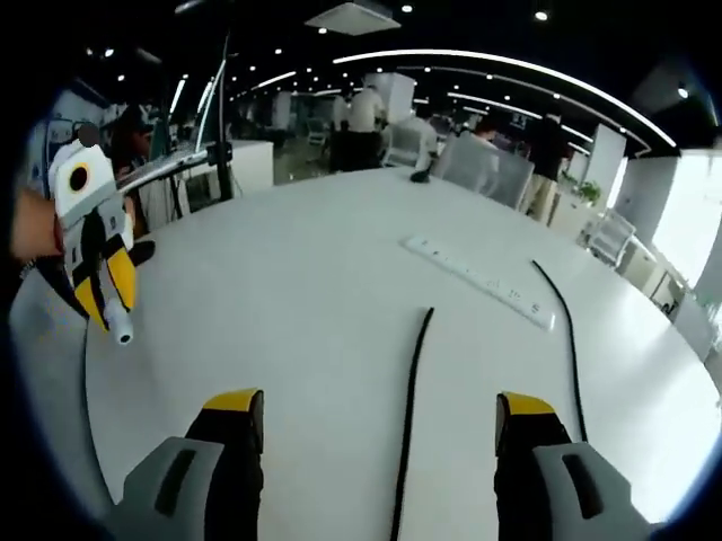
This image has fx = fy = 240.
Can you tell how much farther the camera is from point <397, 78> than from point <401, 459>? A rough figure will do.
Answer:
341 cm.
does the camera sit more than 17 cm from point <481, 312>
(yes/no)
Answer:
Yes.
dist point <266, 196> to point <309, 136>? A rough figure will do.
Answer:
441 cm.
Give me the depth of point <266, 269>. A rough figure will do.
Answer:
32 cm.
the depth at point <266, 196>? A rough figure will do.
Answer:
56 cm.
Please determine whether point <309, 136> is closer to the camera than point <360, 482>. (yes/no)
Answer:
No.
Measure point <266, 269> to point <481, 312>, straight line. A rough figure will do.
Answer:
31 cm.
